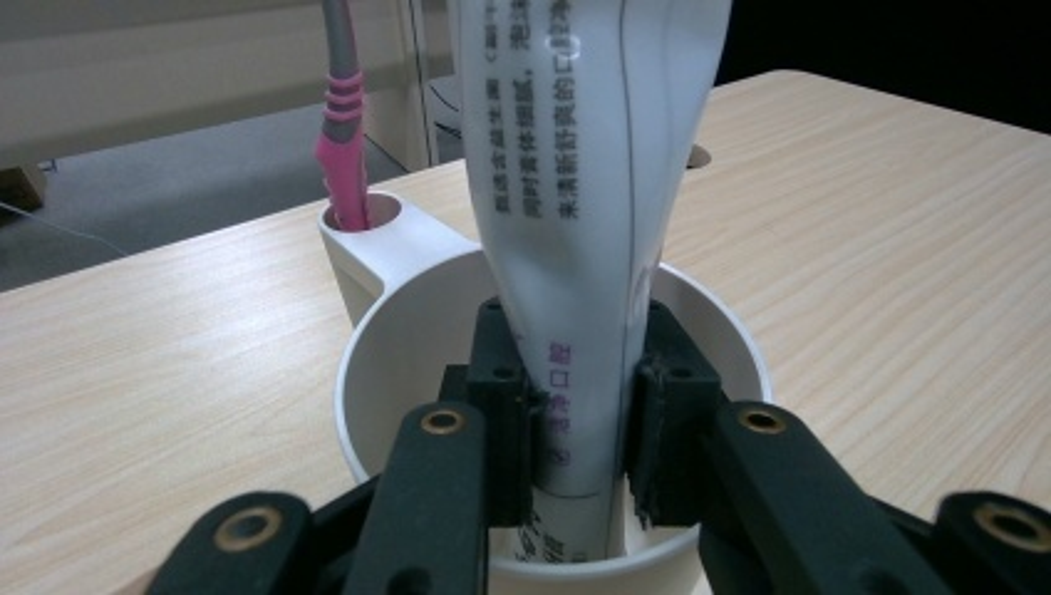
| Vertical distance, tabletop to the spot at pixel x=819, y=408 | 0 cm |
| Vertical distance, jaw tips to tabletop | 9 cm |
